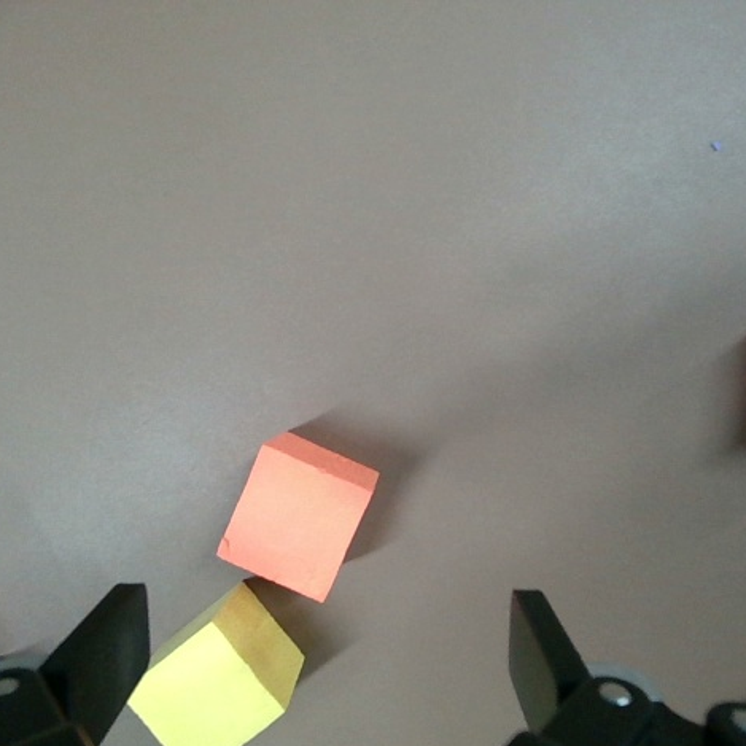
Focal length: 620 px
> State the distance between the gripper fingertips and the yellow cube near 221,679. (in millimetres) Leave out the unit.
179
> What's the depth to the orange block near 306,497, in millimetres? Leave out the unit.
302
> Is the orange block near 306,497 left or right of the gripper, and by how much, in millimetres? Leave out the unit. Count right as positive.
-21
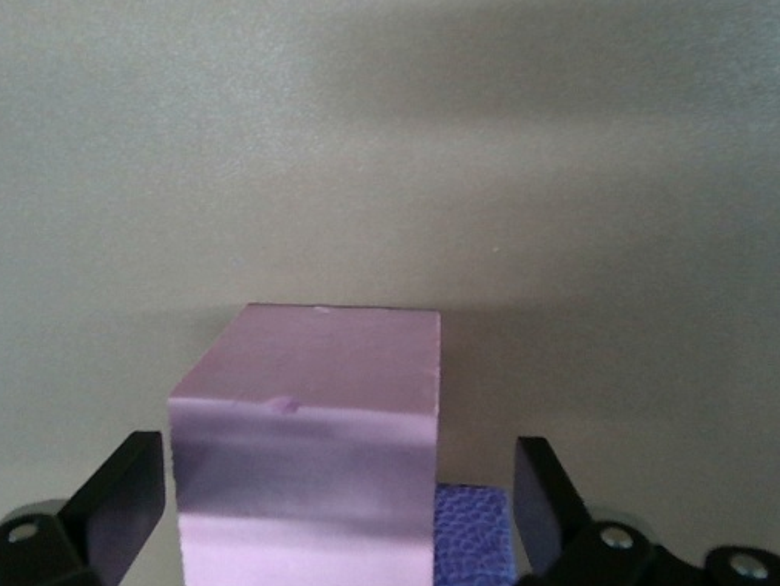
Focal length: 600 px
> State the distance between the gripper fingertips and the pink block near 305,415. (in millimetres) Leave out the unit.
40
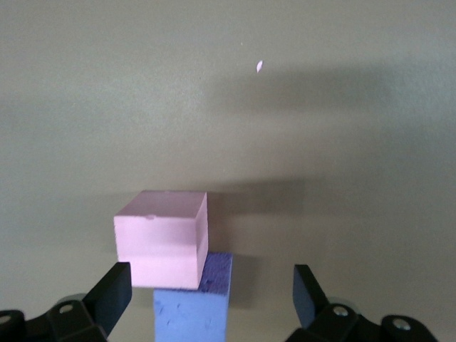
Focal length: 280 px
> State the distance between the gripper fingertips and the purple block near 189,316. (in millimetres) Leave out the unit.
81
